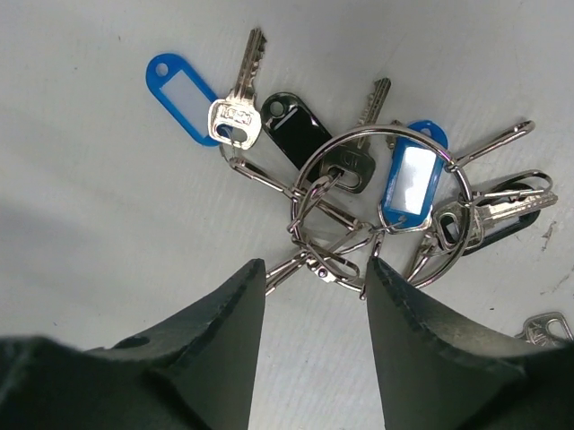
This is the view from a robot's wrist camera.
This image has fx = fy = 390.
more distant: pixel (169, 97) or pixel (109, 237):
pixel (109, 237)
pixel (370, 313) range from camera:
0.132 meters
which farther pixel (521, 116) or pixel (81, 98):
pixel (81, 98)
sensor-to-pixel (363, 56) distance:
0.164 meters
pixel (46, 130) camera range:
0.210 meters
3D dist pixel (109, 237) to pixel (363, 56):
0.163 meters
